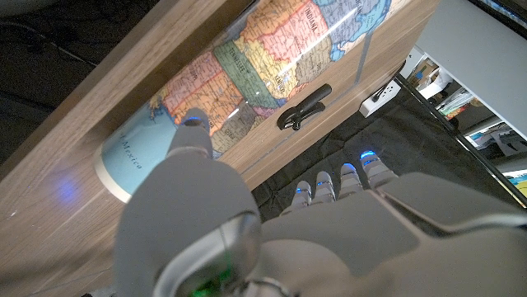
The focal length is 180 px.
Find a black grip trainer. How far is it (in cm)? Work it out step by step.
Location: (305, 107)
Edge pixels: (280, 129), (332, 88)
Size in the image = sqrt((332 - 280)**2 + (129 - 88)**2) = 66 px
Real size ~ 16.1 cm
Depth = focal length * real size / size in the image = 180 * 16.1 / 66 = 43.9 cm
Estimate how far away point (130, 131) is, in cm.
20.1
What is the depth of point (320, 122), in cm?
67.2
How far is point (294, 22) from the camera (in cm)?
17.4
